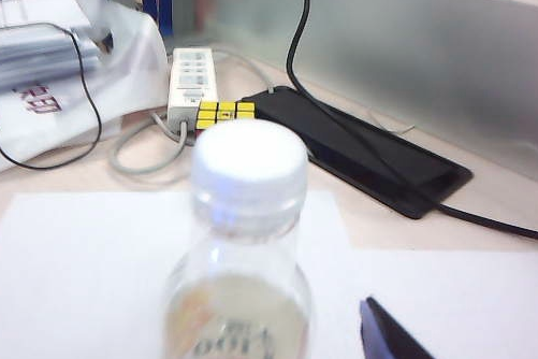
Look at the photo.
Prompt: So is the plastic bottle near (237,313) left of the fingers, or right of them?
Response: right

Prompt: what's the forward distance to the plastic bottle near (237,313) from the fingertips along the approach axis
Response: approx. 5.5 centimetres

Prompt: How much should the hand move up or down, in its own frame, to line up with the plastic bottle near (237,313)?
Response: down: 7.7 centimetres

